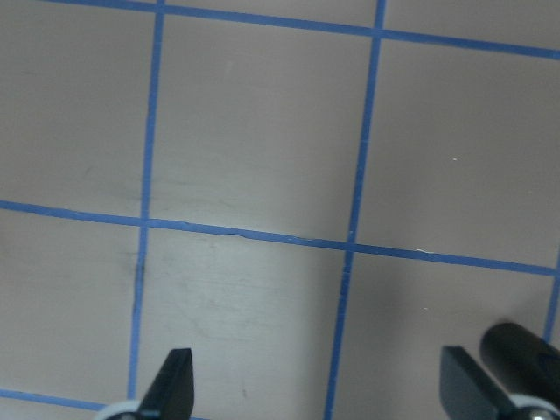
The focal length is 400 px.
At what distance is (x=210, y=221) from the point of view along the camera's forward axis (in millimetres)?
470

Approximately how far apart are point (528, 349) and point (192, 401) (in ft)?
1.31

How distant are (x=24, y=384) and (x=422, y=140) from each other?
56.2 cm

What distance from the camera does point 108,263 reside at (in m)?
0.48

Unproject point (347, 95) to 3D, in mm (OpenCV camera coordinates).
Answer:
(71, -126, 450)

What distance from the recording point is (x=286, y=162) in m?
0.46

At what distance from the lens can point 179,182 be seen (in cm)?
46.7

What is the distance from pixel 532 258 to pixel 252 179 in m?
0.33

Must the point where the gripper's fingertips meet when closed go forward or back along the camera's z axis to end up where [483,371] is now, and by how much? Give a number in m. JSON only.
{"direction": "back", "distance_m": 0.035}

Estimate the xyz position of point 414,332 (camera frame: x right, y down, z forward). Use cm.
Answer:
(15.4, 14.6, 47.7)

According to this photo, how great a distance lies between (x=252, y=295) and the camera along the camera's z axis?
47.8cm

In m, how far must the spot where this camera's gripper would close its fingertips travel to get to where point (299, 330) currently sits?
0.33

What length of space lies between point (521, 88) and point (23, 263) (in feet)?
2.00

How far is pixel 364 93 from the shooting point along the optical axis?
0.45 metres

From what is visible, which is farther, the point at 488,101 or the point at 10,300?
the point at 10,300

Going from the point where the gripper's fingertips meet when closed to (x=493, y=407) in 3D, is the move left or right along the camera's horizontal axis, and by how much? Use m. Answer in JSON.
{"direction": "right", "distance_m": 0.045}

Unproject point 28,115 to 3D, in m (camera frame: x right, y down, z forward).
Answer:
(-0.294, -0.109, 0.464)

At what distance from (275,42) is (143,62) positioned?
0.15 m

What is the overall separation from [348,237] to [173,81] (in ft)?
0.87

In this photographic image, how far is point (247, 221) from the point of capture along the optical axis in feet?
1.54

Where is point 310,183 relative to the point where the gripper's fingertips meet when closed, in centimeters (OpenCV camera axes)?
(1.8, -8.8, 30.1)

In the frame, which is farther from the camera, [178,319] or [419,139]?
[178,319]

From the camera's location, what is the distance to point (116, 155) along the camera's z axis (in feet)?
1.53

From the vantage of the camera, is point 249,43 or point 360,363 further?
point 360,363

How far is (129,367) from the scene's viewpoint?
19.40 inches
